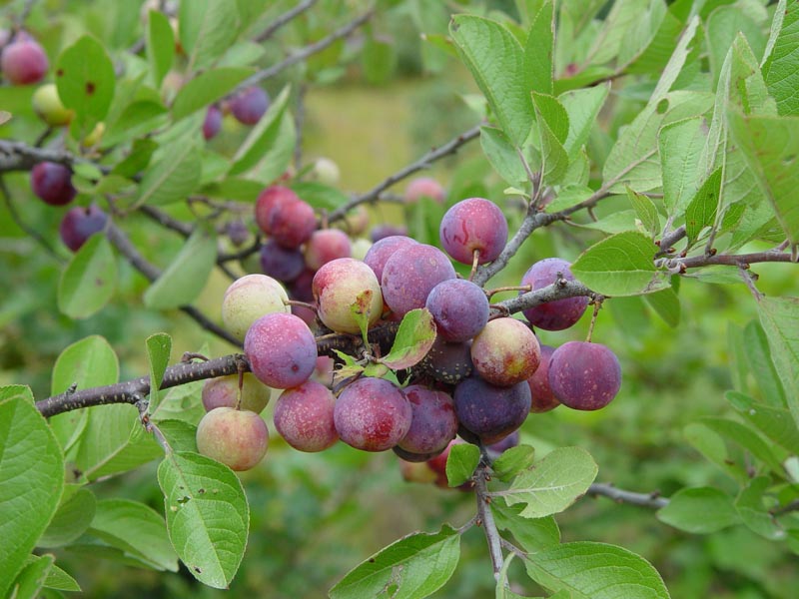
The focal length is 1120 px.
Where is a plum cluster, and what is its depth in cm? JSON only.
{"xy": [375, 297], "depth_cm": 34.9}
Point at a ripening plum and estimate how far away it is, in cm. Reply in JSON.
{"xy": [347, 294], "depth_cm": 34.0}
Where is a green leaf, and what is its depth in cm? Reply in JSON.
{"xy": [205, 515], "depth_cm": 33.4}
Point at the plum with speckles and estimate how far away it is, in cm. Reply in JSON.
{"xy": [281, 350], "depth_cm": 33.4}
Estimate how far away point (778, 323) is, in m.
0.321
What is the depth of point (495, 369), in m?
0.338
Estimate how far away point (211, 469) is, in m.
0.338
